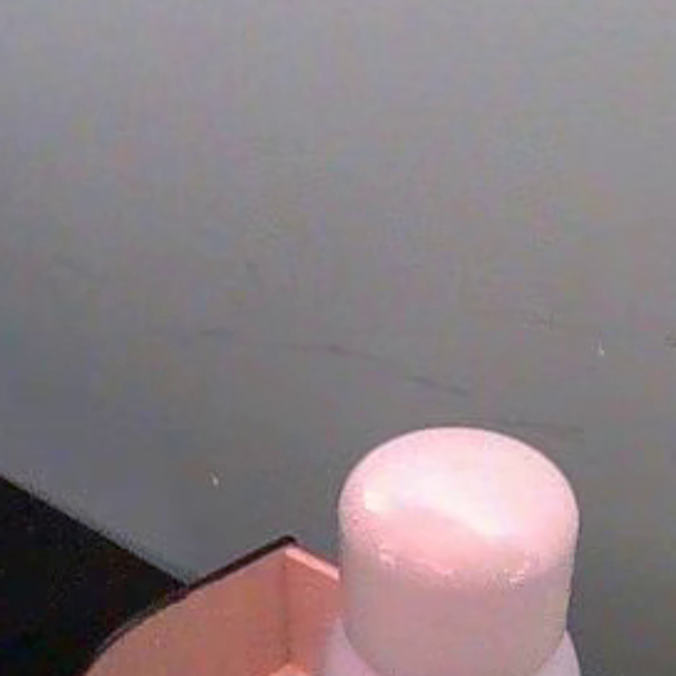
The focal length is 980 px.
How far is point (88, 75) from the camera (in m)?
0.52
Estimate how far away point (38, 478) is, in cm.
71.4
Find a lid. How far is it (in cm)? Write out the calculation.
Position in the image: (458, 515)
Endpoints: (341, 561), (572, 561)
Size in pixels = 572 - 341 = 231 px
True size ≈ 3.1 cm
Depth = focal length × true size / size in pixels = 980 × 3.1 / 231 = 13.2 cm
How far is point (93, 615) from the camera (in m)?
0.58
